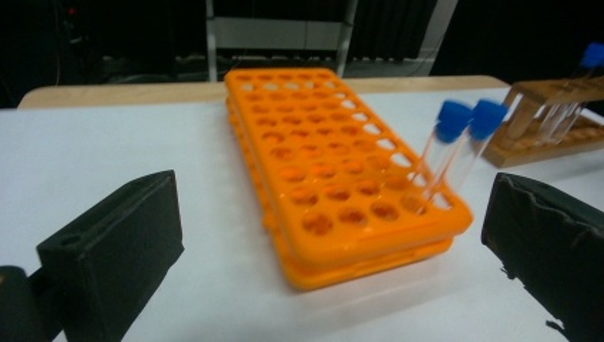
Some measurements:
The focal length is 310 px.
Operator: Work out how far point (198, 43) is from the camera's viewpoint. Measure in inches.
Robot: 79.5 inches.
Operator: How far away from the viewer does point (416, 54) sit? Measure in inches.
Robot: 102.5 inches.
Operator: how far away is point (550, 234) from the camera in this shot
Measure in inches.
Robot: 2.7 inches.
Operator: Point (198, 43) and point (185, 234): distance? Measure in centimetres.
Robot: 209.3 centimetres.
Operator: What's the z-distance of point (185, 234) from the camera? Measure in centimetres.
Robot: 21.8 centimetres.
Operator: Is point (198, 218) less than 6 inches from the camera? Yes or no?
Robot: No.
